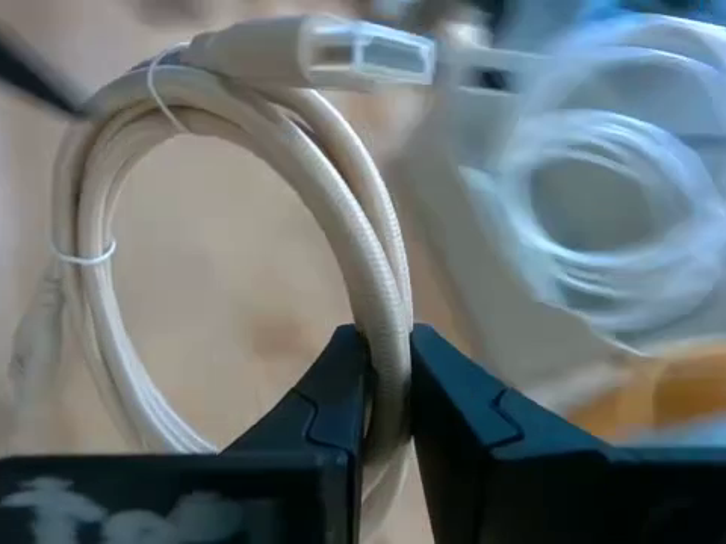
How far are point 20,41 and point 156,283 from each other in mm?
157

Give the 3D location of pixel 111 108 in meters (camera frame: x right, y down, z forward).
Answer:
(-0.061, -0.039, 0.115)

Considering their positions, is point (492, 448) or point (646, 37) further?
point (646, 37)

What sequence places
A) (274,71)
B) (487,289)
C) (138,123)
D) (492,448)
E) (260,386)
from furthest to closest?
1. (487,289)
2. (260,386)
3. (138,123)
4. (274,71)
5. (492,448)

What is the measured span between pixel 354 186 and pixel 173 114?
47 millimetres

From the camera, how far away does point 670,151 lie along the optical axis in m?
0.296

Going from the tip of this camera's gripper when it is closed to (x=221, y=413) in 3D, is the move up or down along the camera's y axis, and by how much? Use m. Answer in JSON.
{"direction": "down", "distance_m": 0.042}

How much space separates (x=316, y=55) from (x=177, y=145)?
0.209 meters

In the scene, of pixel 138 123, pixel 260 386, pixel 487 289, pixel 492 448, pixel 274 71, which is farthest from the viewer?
pixel 487 289

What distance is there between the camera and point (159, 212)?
0.242 m

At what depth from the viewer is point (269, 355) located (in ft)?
0.761

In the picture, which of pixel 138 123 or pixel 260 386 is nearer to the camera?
pixel 138 123

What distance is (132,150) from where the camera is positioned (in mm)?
122

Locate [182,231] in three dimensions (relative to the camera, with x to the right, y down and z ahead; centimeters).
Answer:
(-9.0, -2.0, 24.3)

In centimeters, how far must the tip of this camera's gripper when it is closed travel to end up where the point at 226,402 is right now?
12.9

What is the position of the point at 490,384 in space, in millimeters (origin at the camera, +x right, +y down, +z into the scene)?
(20, 18, 79)

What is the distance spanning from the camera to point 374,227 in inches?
3.75

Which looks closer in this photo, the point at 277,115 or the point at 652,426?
the point at 277,115

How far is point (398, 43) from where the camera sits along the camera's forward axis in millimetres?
88

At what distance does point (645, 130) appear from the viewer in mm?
303

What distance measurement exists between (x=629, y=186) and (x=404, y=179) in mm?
144

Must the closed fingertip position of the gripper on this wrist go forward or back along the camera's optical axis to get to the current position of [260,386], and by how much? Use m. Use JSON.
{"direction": "forward", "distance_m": 0.114}

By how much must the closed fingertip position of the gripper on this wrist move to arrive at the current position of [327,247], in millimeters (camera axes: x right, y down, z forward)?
(-27, -33, 168)

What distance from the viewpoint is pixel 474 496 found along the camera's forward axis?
2.79 inches

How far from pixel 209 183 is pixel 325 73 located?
196mm

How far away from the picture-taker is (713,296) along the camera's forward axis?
0.280 m

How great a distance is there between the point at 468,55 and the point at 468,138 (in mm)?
50
